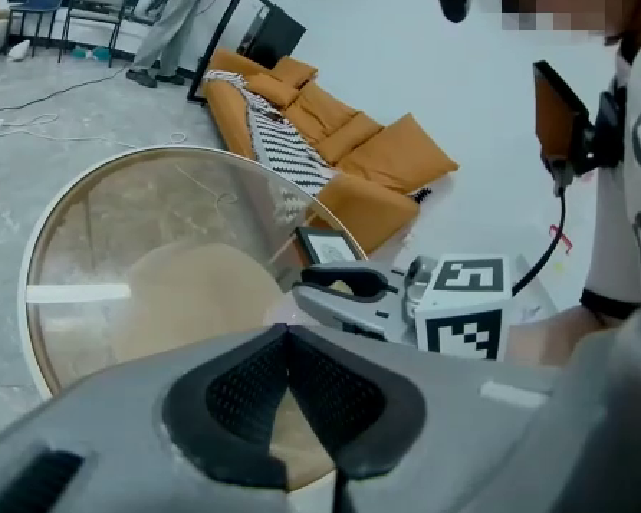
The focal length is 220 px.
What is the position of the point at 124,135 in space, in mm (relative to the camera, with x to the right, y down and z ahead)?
(-1020, -604, 739)

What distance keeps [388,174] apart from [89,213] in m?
0.996

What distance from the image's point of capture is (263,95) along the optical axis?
1.136 metres

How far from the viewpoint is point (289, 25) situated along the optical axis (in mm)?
1220

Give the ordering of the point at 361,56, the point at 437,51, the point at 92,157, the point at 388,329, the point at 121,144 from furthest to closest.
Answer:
the point at 361,56
the point at 437,51
the point at 121,144
the point at 92,157
the point at 388,329

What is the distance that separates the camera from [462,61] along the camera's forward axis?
2.556 ft

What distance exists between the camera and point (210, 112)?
141.4 cm

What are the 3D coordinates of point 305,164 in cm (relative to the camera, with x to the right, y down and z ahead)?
(-5.8, -38.9, 86.2)

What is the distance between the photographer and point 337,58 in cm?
122.4

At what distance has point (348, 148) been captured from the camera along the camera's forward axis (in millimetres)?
1042

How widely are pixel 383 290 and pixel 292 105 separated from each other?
1.404m

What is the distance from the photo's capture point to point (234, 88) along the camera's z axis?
3.410ft

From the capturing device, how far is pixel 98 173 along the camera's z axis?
0.660 feet

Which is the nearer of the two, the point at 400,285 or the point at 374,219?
the point at 400,285

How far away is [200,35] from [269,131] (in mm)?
1958

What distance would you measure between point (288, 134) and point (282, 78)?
812 millimetres

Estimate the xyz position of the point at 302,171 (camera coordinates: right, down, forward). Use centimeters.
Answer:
(-6.6, -33.2, 80.4)

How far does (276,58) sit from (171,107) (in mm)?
1067

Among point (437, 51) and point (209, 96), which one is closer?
point (437, 51)

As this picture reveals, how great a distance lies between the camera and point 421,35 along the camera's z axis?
0.849 metres

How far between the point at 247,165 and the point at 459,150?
1018 millimetres

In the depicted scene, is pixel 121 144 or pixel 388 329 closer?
pixel 388 329

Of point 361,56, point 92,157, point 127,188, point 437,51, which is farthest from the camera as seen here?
point 361,56
